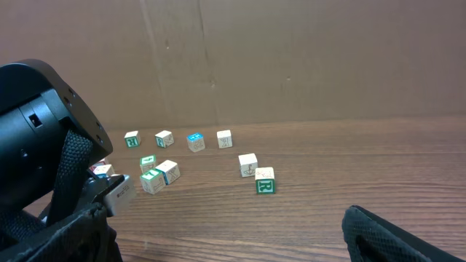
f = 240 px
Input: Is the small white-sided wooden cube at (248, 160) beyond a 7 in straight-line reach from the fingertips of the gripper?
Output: Yep.
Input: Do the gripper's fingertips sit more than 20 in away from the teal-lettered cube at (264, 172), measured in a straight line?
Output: Nope.
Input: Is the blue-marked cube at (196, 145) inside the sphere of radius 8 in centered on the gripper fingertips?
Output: Nope.
